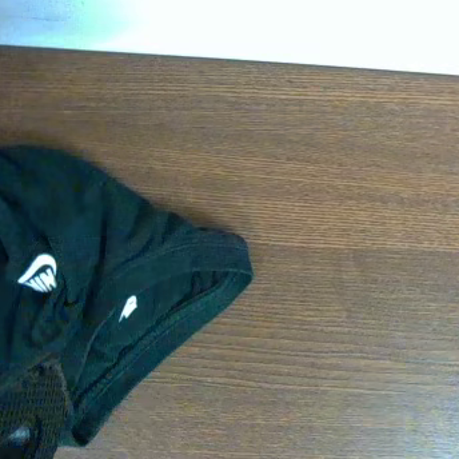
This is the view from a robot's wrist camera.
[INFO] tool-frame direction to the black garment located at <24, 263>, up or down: down
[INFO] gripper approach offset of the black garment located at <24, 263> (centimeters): 17.1
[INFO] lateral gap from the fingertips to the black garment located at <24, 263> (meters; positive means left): 0.167
